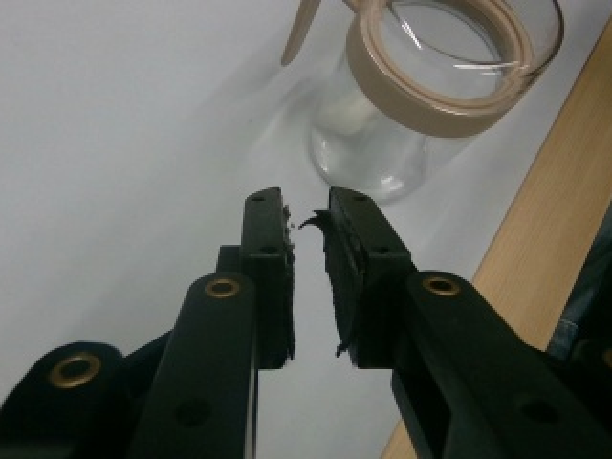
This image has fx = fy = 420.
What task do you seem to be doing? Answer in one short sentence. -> I seem to be reaching toward a clear container with a beige ring, perhaps to grasp it.
What's the range from the camera to the jar located at (404, 102), in cm? Answer in a sentence. -> The jar located at (404, 102) appears at a camera distance of 16.8 centimeters.
Out of pixel (593, 117) and pixel (473, 329), which one is the farther away? Answer in a sentence. -> Of pixel (593, 117) and pixel (473, 329), the more distant from the viewpoint is pixel (593, 117).
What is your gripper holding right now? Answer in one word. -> Nothing
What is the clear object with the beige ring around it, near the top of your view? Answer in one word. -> Jar
Figure out whether pixel (421, 381) or pixel (341, 132) is nearer the camera. Answer in a sentence. -> In the depth comparison of pixel (341, 132) and pixel (421, 381), the closer one is pixel (421, 381).
In three-dimensional space, how far apart are pixel (593, 117) and the jar located at (404, 102), in cm? Answer in a sentence. -> The vector from pixel (593, 117) to the jar located at (404, 102) has a length of 25.0 centimeters.
